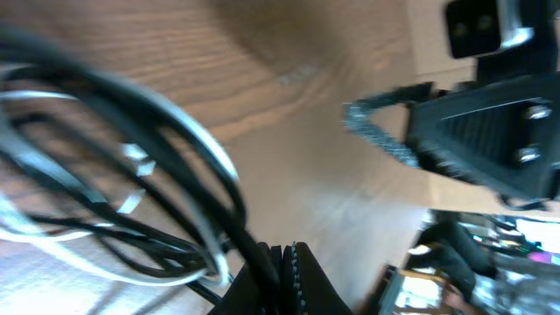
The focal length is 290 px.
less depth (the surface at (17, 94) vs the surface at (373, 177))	the surface at (17, 94)
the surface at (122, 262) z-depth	8.2 inches
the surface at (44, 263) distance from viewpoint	6.9 inches
